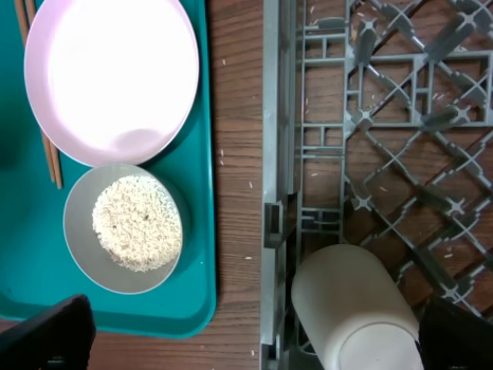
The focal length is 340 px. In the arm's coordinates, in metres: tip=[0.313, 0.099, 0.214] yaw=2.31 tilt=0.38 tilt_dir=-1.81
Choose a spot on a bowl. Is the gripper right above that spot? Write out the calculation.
Bowl: pixel (111, 70)
Where the gripper would land: (309, 199)
Offset right in the image: about -0.195 m
Offset up in the image: about 0.120 m
Image right, in the arm's axes = (cos(yaw), sin(yaw)) = (cos(2.31), sin(2.31)) = (-0.674, 0.739)
Image up, in the arm's axes = (-sin(yaw), cos(yaw)) = (-0.739, -0.674)
Move = offset right * image right + offset up * image up = -0.195 * (-0.674, 0.739) + 0.120 * (-0.739, -0.674) = (0.043, -0.225) m
Target = tip + move = (0.313, 0.099) + (0.043, -0.225) = (0.356, -0.126) m
Length of the move = sqrt(0.043^2 + (-0.225)^2) = 0.229 m
Lined up (within 0.02 m)? 0.229 >= 0.02, so no
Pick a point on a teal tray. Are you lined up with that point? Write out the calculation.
Teal tray: pixel (26, 273)
Where the gripper would land: (309, 199)
Offset right in the image: about -0.322 m
Offset up in the image: about -0.101 m
Image right, in the arm's axes = (cos(yaw), sin(yaw)) = (cos(2.31), sin(2.31)) = (-0.674, 0.739)
Image up, in the arm's axes = (-sin(yaw), cos(yaw)) = (-0.739, -0.674)
Move = offset right * image right + offset up * image up = -0.322 * (-0.674, 0.739) + (-0.101) * (-0.739, -0.674) = (0.292, -0.170) m
Target = tip + move = (0.313, 0.099) + (0.292, -0.170) = (0.605, -0.071) m
Length of the move = sqrt(0.292^2 + (-0.170)^2) = 0.338 m
Lined up (within 0.02 m)? 0.338 >= 0.02, so no
